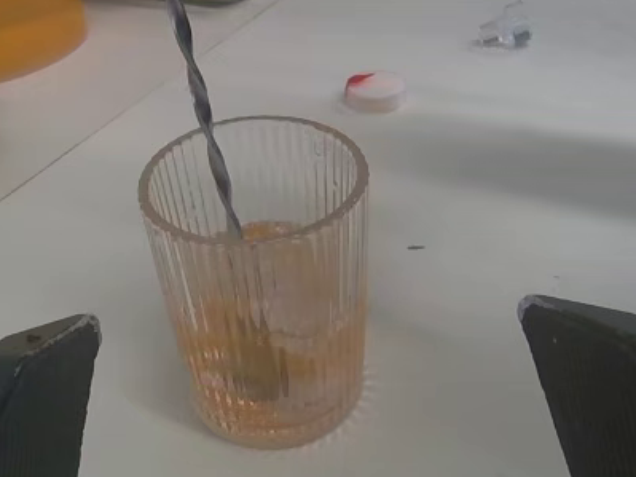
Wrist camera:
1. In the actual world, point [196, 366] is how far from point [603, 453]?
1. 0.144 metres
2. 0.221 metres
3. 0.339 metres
1
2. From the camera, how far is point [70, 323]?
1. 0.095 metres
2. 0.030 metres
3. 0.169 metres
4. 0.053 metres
1
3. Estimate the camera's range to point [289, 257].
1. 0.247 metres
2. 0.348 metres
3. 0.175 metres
3
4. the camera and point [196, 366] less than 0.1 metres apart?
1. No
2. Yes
1
